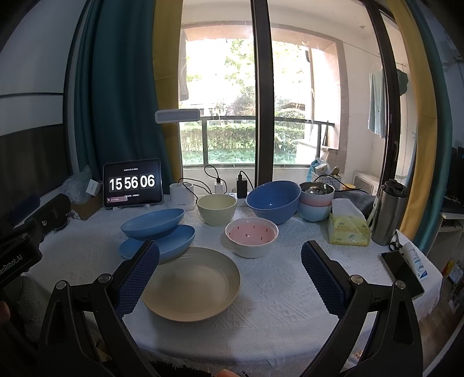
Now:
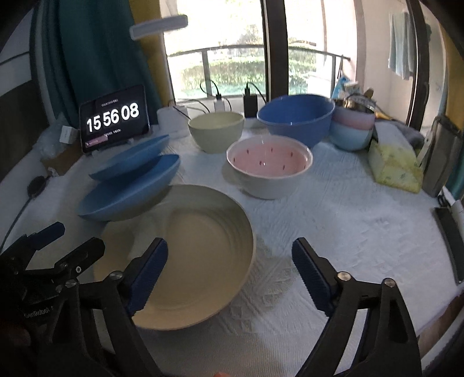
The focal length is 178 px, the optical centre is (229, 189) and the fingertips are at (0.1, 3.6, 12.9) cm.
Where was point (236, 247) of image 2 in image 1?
[229, 284]
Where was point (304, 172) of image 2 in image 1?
[273, 241]
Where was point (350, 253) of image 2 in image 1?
[301, 288]
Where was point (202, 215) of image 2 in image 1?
[208, 266]
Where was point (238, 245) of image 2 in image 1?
[231, 282]
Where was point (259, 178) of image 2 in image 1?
[245, 245]
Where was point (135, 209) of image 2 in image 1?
[165, 260]
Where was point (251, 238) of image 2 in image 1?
[239, 279]
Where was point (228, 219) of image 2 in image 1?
[225, 269]
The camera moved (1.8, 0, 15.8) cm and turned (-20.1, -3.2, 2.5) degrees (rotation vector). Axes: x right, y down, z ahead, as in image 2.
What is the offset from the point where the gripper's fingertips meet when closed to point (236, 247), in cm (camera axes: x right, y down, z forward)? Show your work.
In image 1: (229, 284)
Lens distortion: too large to triangulate
Depth: about 18.8 cm
Right of the camera: about 0.7 cm
Down from the camera: about 6.4 cm
From the fingertips = (right, down, depth) - fingertips = (0.7, 6.4, 18.8) - (0.1, 3.6, 12.9) = (0.6, 2.8, 5.9) cm
Between the fingers? no
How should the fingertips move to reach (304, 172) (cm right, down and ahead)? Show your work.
In image 1: (273, 241)
Lens distortion: too large to triangulate
Depth: about 19.9 cm
Right of the camera: about 8.9 cm
Down from the camera: about -2.0 cm
From the fingertips = (right, down, depth) - fingertips = (8.9, -2.0, 19.9) - (0.1, 3.6, 12.9) = (8.8, -5.6, 7.0) cm
Between the fingers? no
